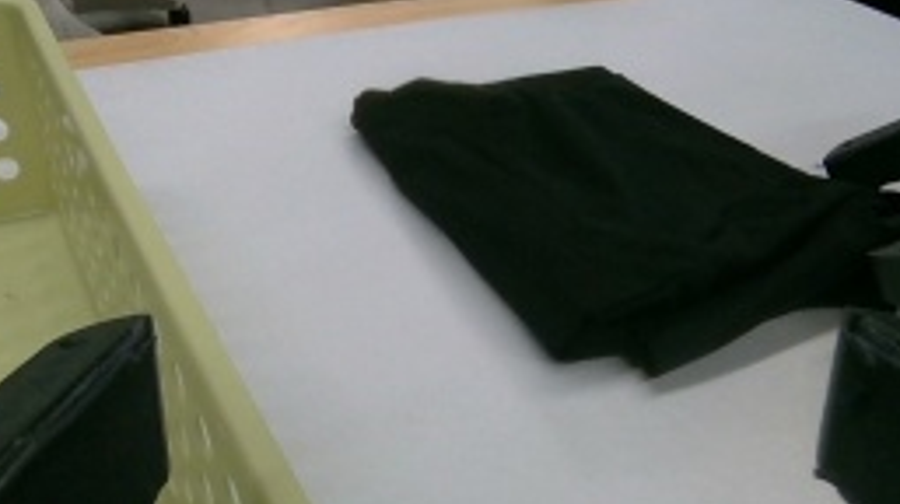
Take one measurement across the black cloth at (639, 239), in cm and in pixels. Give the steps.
Physical size ≈ 20.4 cm
Opposite edges: (350, 115), (797, 307)
Apparent size = √((797 - 350)² + (307 - 115)²) = 486 px
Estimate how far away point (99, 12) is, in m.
1.83
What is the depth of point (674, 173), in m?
0.34
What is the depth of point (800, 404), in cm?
25.2
